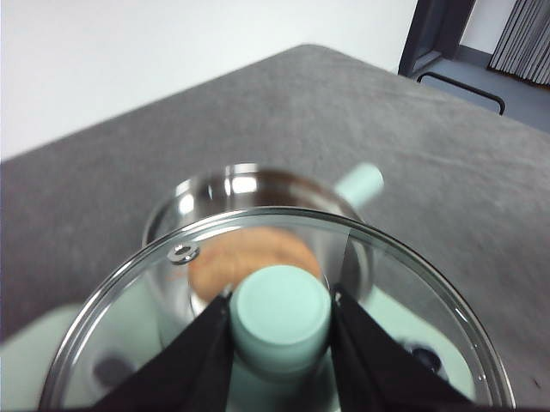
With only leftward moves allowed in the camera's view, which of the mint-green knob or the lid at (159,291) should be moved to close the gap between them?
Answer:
The mint-green knob.
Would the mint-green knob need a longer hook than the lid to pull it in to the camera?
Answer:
No.
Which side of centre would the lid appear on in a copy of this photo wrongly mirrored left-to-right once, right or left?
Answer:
Right.
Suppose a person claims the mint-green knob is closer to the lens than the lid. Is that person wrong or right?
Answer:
Right.
